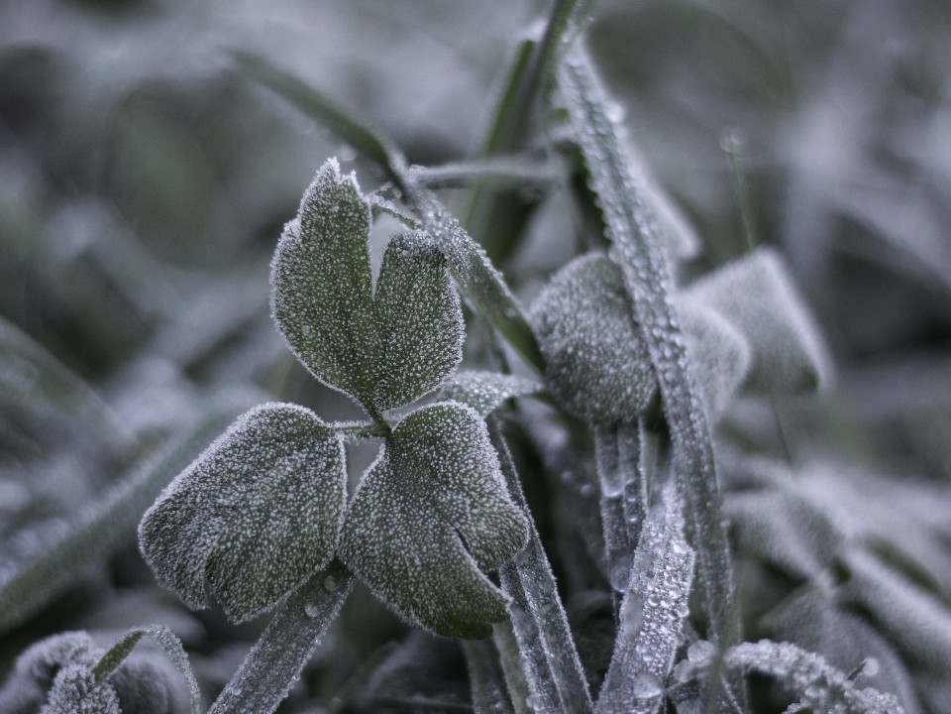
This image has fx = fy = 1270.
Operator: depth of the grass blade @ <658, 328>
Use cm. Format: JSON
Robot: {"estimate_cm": 11.4}
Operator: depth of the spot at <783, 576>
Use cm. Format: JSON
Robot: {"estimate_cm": 12.6}
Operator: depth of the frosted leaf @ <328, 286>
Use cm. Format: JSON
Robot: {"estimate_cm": 10.5}
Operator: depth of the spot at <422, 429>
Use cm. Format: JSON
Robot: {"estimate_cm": 10.4}
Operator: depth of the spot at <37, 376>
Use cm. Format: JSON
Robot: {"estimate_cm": 14.2}
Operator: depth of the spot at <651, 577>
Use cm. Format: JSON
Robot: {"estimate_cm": 10.7}
